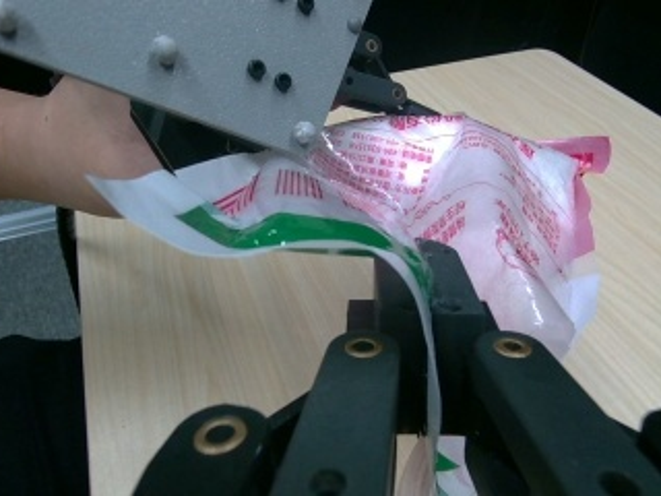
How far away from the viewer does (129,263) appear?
34.1cm

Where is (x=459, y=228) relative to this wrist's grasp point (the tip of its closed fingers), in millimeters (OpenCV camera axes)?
(20, -12, 24)

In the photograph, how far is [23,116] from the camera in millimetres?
205

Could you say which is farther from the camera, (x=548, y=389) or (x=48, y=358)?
(x=48, y=358)

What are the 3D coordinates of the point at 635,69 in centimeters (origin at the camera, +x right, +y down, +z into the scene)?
(95.1, -56.0, 130.9)

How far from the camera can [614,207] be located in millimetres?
372

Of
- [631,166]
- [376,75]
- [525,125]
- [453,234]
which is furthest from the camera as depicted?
[525,125]

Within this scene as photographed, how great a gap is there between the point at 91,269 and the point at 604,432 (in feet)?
1.151

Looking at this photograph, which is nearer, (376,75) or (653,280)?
(376,75)

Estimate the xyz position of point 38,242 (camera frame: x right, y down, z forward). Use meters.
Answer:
(-0.766, -0.014, 1.256)

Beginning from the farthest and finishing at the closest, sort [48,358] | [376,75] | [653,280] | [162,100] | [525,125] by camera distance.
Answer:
[525,125] > [48,358] > [653,280] > [376,75] > [162,100]

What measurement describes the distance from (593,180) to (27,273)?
4.186ft

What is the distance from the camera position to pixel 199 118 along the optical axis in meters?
0.109

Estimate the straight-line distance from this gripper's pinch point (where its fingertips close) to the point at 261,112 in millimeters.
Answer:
55

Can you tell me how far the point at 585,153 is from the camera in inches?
8.14

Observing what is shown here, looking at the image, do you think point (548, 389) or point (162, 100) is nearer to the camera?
point (548, 389)

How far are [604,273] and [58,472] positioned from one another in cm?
41.6

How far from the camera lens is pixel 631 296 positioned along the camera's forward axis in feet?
1.005

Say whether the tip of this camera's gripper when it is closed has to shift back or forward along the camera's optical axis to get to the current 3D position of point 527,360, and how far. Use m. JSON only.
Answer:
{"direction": "back", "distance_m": 0.045}

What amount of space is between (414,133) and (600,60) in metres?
1.543

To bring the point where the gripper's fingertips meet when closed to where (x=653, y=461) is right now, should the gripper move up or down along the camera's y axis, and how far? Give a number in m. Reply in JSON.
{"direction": "down", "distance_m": 0.020}

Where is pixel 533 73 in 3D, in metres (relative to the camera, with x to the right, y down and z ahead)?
(0.258, -0.222, 0.546)

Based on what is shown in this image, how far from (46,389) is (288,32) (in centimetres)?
35.6

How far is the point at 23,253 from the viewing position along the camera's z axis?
4.039 feet

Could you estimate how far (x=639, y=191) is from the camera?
38.7 centimetres

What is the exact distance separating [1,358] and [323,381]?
41.5cm

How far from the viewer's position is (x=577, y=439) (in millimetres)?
51
